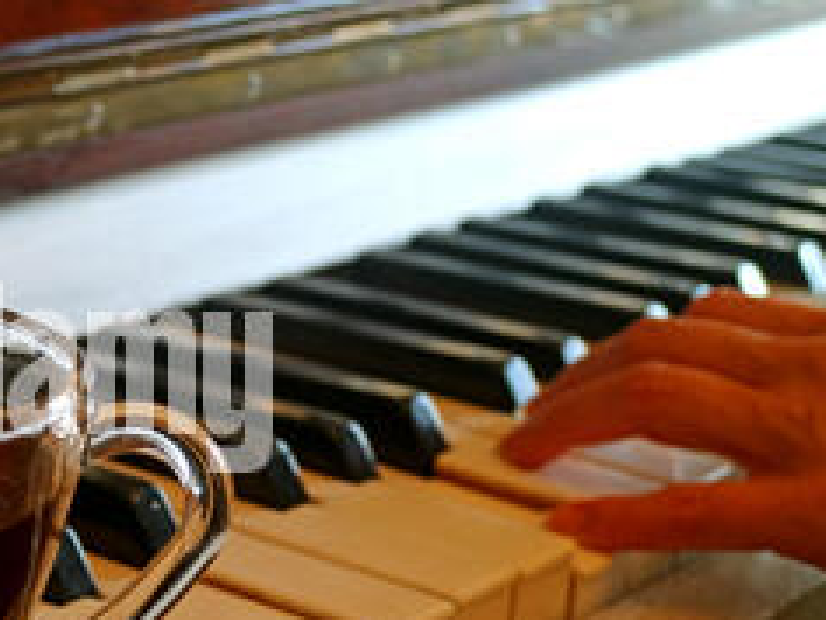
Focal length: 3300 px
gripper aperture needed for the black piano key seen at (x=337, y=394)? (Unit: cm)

roughly 0.9 cm

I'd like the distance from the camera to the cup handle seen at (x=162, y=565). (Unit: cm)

roughly 51.7 cm

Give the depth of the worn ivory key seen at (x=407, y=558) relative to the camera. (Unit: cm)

roughly 62.3 cm

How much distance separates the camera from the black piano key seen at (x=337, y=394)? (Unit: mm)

roughly 701 mm

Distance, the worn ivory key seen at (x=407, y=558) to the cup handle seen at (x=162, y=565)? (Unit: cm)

roughly 11.7 cm

